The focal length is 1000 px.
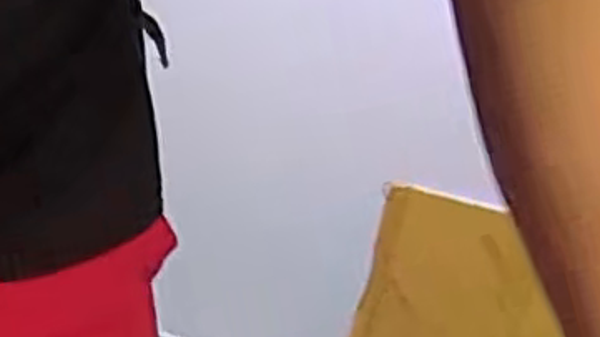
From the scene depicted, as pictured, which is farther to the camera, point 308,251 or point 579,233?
point 308,251

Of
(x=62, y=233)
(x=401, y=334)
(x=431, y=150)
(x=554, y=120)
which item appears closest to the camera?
(x=554, y=120)

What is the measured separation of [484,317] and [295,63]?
19.02 inches

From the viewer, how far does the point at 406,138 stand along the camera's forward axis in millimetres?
1264

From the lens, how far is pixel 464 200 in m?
1.263

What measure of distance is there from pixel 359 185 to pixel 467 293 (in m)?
0.213

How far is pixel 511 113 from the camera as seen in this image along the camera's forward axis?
0.365 metres

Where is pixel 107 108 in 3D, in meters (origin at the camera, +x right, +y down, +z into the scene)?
(-0.097, -0.030, 0.499)

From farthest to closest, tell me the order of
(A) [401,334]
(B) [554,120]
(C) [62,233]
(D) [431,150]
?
1. (A) [401,334]
2. (D) [431,150]
3. (C) [62,233]
4. (B) [554,120]

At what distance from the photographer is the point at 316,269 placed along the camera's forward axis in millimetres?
1330

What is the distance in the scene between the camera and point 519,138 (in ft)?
1.205

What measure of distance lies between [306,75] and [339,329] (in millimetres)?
420

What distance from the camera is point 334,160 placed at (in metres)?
1.270

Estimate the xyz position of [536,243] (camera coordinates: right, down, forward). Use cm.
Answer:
(8.7, 2.8, 37.3)

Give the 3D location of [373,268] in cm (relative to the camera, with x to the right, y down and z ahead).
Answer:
(10.0, 13.7, 137.1)

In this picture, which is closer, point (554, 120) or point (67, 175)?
point (554, 120)

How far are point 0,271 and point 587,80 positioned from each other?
0.903 ft

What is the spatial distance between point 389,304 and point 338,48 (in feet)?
1.552

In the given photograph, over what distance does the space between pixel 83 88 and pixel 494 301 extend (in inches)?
37.19

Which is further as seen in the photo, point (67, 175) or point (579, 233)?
point (67, 175)

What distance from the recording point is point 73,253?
0.475 metres

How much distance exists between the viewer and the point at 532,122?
0.359m

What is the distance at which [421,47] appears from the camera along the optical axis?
1026mm
